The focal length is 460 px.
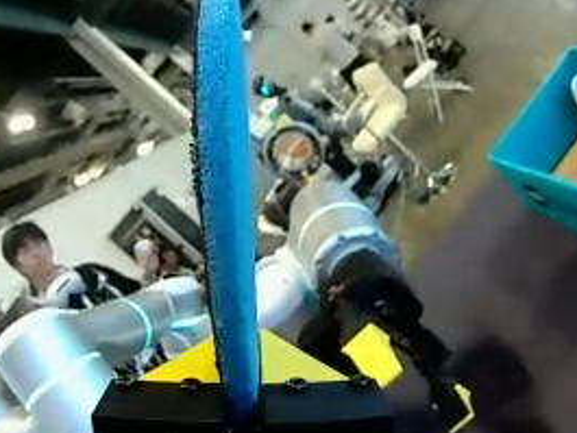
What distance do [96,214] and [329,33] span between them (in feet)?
13.14

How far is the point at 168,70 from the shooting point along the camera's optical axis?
7.22m

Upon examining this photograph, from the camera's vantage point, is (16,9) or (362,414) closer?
(362,414)

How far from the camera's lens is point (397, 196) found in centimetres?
365.5

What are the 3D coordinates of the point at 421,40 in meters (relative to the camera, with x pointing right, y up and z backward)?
(1.305, 1.652, -4.042)

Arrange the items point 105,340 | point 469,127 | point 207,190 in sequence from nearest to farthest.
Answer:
1. point 207,190
2. point 105,340
3. point 469,127

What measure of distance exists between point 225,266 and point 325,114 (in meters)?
3.78

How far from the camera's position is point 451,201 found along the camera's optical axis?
2.81 meters

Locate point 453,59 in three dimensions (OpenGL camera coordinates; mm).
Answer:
(1807, 1628, -4495)

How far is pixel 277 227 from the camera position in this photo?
3.07 m

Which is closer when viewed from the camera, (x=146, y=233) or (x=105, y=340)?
(x=105, y=340)

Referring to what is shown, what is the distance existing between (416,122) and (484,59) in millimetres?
950

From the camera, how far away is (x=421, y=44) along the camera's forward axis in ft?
13.26

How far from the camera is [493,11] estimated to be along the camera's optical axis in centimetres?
460.9

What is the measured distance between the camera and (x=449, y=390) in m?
0.33

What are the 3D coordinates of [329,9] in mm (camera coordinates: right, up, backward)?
(672, 3096, -6415)

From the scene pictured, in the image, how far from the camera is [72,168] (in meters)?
6.64

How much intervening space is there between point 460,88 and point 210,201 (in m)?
4.22

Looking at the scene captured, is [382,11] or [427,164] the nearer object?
[427,164]

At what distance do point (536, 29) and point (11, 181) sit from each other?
6556 mm

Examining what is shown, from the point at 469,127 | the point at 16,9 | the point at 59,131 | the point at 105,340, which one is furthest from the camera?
the point at 59,131

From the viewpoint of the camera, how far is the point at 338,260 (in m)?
0.45

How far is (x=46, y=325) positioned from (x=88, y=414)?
0.12m
